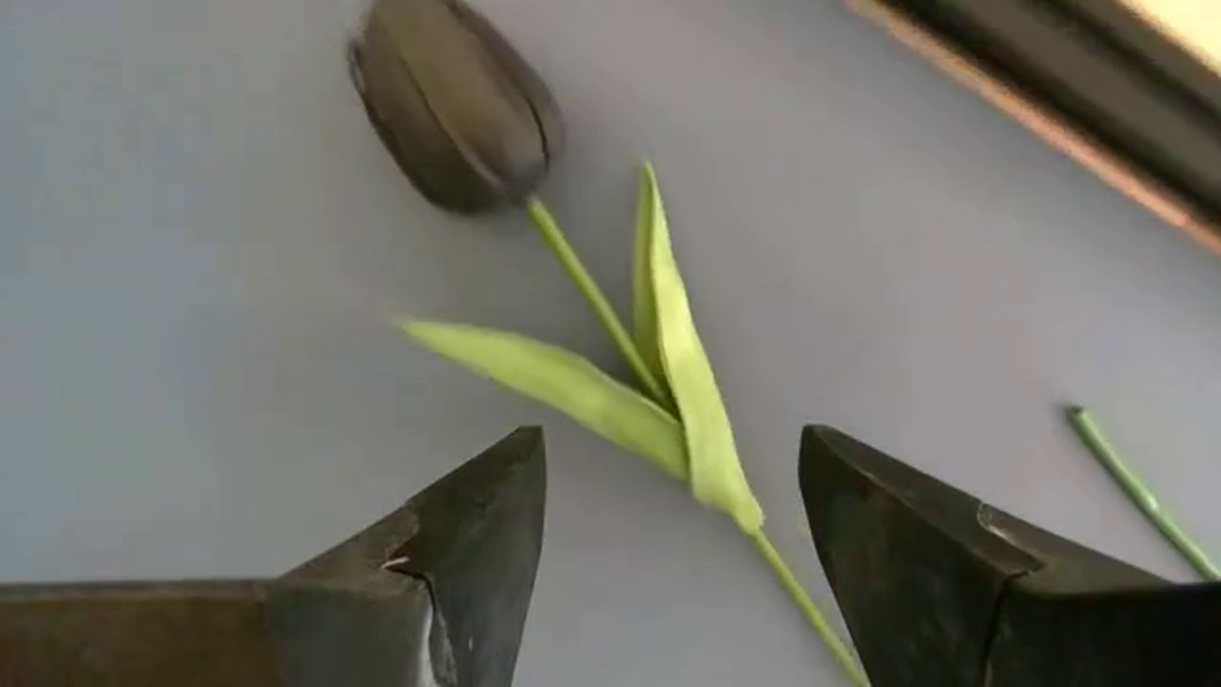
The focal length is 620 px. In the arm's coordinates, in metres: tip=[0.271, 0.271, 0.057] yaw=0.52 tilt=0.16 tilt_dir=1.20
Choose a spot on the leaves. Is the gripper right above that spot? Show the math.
Leaves: pixel (659, 373)
Spot straight below the gripper: (634, 380)
Error right in the picture: about 0.006 m
Error up in the picture: about 0.001 m
Picture right, in the arm's axes = (cos(yaw), sin(yaw)) = (cos(0.52), sin(0.52)) = (0.868, 0.497)
Picture up, in the arm's axes = (-sin(yaw), cos(yaw)) = (-0.497, 0.868)
Move = error right * picture right + error up * picture up = 0.006 * (0.868, 0.497) + 0.001 * (-0.497, 0.868) = (0.005, 0.004) m
New position = tip + move = (0.271, 0.271) + (0.005, 0.004) = (0.276, 0.275) m
Distance to move = sqrt(0.005^2 + 0.004^2) = 0.006 m
Lined up (within 0.02 m)? 0.006 < 0.02, so yes
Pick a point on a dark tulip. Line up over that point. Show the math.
Dark tulip: pixel (455, 123)
Spot straight below the gripper: (634, 380)
Error right in the picture: about -0.037 m
Error up in the picture: about 0.058 m
Picture right, in the arm's axes = (cos(yaw), sin(yaw)) = (cos(0.52), sin(0.52)) = (0.868, 0.497)
Picture up, in the arm's axes = (-sin(yaw), cos(yaw)) = (-0.497, 0.868)
Move = error right * picture right + error up * picture up = -0.037 * (0.868, 0.497) + 0.058 * (-0.497, 0.868) = (-0.061, 0.032) m
New position = tip + move = (0.271, 0.271) + (-0.061, 0.032) = (0.210, 0.303) m
Distance to move = sqrt((-0.061)^2 + 0.032^2) = 0.069 m
Lined up before moving (within 0.02 m)? 0.069 >= 0.02, so no
